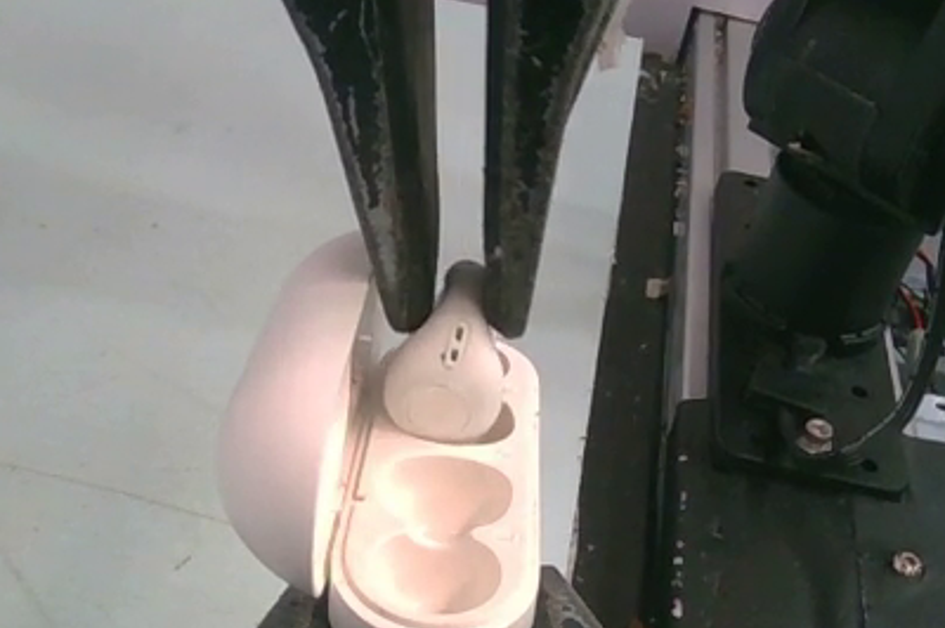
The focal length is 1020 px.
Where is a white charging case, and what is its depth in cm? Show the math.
Location: (386, 518)
Edge pixels: (242, 381), (535, 596)
Span in the image = sqrt((535 - 242)**2 + (596 - 381)**2) = 363 px
Actual span ~ 4.1 cm
Distance = focal length * actual span / span in the image = 1020 * 4.1 / 363 = 11.5 cm
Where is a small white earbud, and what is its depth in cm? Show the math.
Location: (447, 367)
Edge pixels: (444, 296), (444, 442)
Span in the image = 442 - 296 = 146 px
Actual span ~ 1.9 cm
Distance = focal length * actual span / span in the image = 1020 * 1.9 / 146 = 13.3 cm
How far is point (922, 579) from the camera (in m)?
0.332
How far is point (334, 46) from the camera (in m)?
0.100
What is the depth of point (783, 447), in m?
0.360
